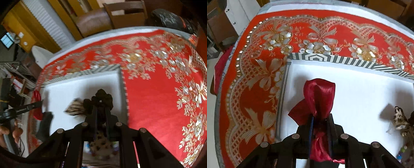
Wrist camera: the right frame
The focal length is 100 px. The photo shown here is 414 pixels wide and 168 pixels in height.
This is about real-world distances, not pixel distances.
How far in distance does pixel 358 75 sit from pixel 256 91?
0.19m

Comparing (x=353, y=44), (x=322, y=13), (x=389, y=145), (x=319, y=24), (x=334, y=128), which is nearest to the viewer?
(x=334, y=128)

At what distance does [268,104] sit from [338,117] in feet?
0.40

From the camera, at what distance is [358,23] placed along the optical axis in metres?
0.24

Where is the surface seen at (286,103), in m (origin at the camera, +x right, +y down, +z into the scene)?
(-0.041, 0.031, 0.164)

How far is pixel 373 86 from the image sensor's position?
0.17 metres

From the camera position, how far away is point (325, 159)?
0.319ft

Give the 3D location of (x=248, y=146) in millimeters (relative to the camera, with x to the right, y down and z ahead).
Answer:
(-119, 113, 139)

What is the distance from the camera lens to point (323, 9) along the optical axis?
256 millimetres

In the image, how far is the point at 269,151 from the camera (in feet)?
0.20

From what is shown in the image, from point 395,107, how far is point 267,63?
0.881 feet

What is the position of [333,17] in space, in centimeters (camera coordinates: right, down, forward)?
(5.8, -18.9, 24.0)

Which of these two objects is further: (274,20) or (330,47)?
(274,20)

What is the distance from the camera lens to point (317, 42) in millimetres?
208

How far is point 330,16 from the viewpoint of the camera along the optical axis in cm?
24.1

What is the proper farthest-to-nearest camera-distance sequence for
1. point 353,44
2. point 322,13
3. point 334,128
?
point 322,13 → point 353,44 → point 334,128

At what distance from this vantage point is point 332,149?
66 millimetres

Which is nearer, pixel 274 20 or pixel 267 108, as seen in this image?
pixel 267 108

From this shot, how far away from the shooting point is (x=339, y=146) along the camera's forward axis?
68 millimetres

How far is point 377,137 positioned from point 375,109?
5.4 cm

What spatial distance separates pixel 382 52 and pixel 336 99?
0.18m

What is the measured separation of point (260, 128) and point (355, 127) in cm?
16.4
